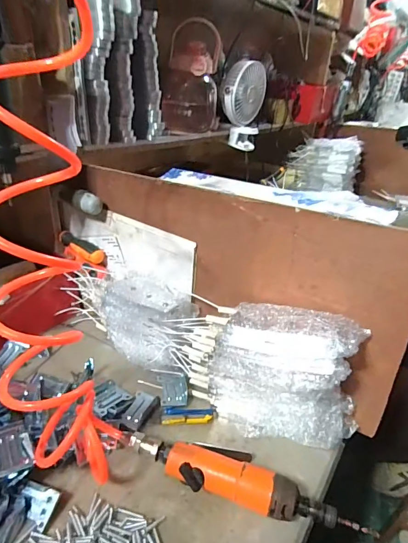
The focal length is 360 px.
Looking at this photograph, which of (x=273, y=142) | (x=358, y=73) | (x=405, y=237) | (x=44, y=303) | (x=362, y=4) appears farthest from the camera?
(x=358, y=73)

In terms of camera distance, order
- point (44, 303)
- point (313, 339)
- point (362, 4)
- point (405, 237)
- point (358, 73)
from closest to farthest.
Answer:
point (405, 237) → point (313, 339) → point (44, 303) → point (362, 4) → point (358, 73)

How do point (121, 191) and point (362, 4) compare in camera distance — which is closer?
point (121, 191)

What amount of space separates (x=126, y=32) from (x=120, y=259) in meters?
0.368

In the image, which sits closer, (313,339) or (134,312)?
(313,339)

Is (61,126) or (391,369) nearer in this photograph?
(391,369)

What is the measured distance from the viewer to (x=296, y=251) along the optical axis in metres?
0.429

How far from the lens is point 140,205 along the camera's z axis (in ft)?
1.794

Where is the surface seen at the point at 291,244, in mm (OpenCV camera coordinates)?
(104, -32, 428)

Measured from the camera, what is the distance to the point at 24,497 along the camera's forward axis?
14.66 inches

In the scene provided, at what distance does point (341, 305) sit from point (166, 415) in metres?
0.267

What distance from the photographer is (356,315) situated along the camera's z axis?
415 mm

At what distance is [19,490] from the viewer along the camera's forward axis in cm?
38.0

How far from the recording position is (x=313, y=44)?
1265 millimetres

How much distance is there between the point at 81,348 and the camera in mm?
609

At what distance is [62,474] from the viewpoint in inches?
16.11

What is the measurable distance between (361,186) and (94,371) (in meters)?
1.416

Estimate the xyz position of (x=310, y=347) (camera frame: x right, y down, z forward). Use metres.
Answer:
(0.119, 0.085, 0.402)

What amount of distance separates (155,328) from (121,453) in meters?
0.162

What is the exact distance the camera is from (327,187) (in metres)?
1.308

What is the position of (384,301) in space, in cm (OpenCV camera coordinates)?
(19.6, 3.3, 39.1)

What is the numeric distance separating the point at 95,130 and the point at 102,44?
12.6 cm

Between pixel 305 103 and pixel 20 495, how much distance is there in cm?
132.1
